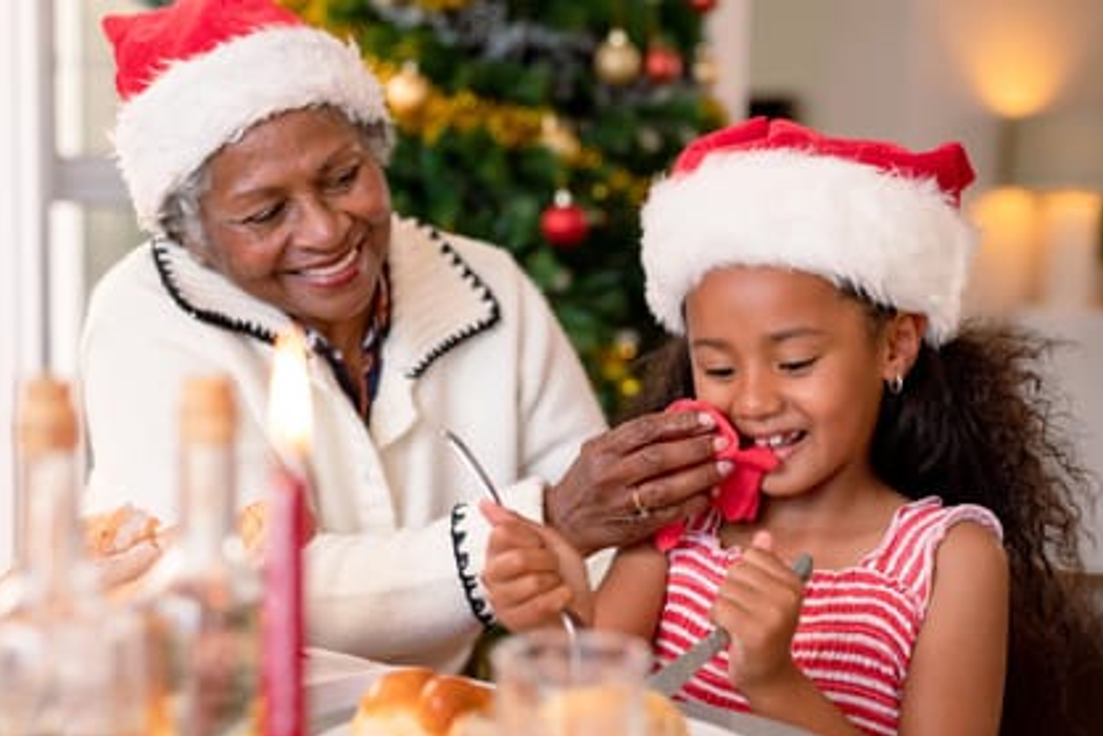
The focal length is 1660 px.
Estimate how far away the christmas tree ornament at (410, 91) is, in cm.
307.0
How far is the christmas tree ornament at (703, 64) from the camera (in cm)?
363.3
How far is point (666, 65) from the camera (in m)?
3.363
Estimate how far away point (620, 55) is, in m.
3.303
